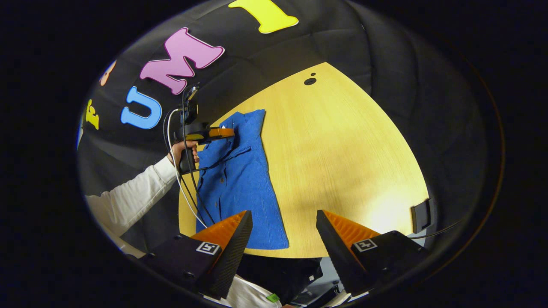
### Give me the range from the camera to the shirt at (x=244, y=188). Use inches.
From the lens, the shirt at (x=244, y=188) is about 16.1 inches away.

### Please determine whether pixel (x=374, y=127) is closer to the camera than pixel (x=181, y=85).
yes

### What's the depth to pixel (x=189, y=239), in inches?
Pixel (x=189, y=239) sits 2.6 inches from the camera.

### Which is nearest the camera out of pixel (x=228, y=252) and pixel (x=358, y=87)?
Of pixel (x=228, y=252) and pixel (x=358, y=87), the lower depth value goes to pixel (x=228, y=252).

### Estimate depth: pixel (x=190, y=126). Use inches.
The camera is separated from pixel (x=190, y=126) by 11.3 inches.

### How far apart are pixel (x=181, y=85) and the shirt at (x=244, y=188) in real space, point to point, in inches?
Pixel (x=181, y=85) and the shirt at (x=244, y=188) are 23.2 inches apart.

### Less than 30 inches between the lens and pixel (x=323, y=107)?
yes

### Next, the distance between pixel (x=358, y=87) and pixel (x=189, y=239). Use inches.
distance from pixel (x=358, y=87) to pixel (x=189, y=239) is roughly 20.8 inches

